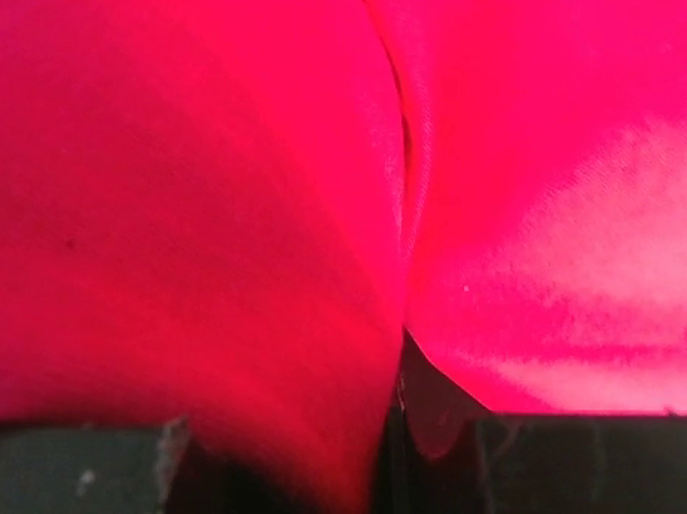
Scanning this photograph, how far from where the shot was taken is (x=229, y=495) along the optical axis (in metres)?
0.049

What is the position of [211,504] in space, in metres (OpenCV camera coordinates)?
(-0.010, 0.019, 0.045)

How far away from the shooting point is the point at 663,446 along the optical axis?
33 mm

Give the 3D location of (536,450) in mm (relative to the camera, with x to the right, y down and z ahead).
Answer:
(11, 11, 33)

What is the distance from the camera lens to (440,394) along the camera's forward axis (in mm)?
91

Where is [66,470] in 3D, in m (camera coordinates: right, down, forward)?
(-0.015, 0.012, 0.033)

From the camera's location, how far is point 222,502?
0.048m

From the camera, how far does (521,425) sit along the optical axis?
3.5cm

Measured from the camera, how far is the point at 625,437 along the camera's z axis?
0.110 feet

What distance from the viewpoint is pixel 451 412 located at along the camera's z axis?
0.082 metres

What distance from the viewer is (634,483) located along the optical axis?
0.032 meters

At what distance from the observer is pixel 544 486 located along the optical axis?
3.2 cm
